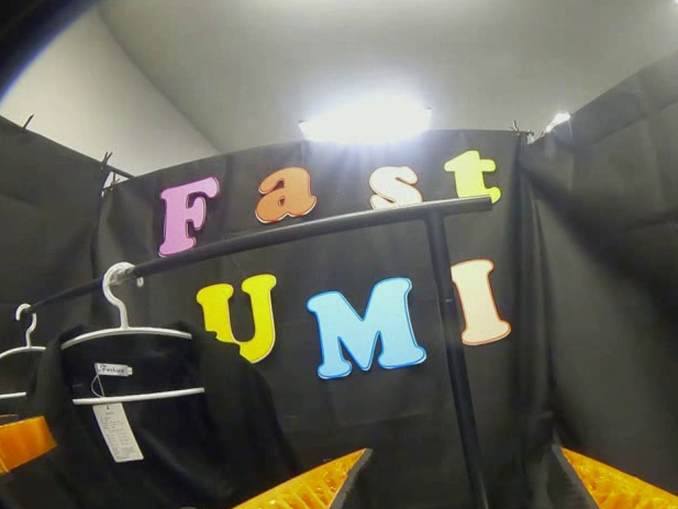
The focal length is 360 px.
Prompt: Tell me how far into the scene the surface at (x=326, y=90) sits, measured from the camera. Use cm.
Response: The depth is 279.2 cm.

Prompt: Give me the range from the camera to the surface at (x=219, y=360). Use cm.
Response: The depth is 44.7 cm.

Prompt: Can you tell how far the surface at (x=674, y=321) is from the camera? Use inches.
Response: Roughly 19.4 in.

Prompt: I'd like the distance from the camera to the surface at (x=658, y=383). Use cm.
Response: Looks like 48.3 cm.

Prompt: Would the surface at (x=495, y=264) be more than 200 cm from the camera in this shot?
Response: No.

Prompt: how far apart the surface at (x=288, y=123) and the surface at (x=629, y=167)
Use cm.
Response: I'd say 309.6 cm.

